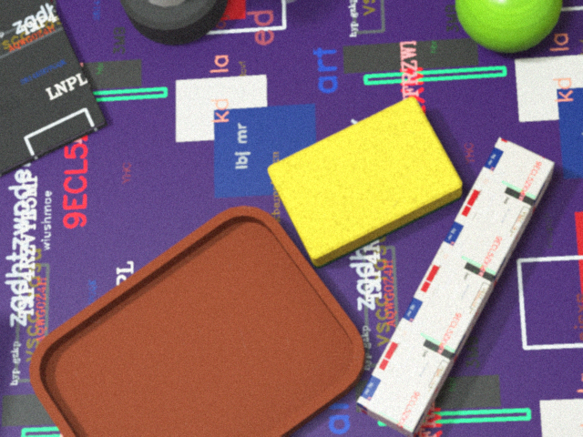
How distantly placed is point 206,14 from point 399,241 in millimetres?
210

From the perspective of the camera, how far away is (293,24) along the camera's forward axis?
102.9cm

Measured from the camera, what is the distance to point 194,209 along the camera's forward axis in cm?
99.8

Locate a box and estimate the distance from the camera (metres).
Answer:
[455, 288], 0.925 metres

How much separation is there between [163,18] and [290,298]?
0.709ft

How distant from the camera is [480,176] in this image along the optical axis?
3.097 feet

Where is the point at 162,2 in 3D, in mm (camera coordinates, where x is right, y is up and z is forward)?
(-90, 151, 998)

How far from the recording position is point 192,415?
0.954 m

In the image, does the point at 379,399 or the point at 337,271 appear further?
the point at 337,271

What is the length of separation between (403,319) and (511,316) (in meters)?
0.080

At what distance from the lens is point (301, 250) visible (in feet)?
3.219

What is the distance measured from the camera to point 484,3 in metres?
0.952

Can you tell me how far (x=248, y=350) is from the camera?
37.89 inches

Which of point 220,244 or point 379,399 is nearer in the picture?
point 379,399

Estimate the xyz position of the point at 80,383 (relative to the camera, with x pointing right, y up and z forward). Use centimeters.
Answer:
(-14.3, -11.2, 96.9)

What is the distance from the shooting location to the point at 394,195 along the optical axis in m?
0.952

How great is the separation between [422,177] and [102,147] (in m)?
0.232

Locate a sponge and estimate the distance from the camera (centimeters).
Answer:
(365,182), 95.7 centimeters
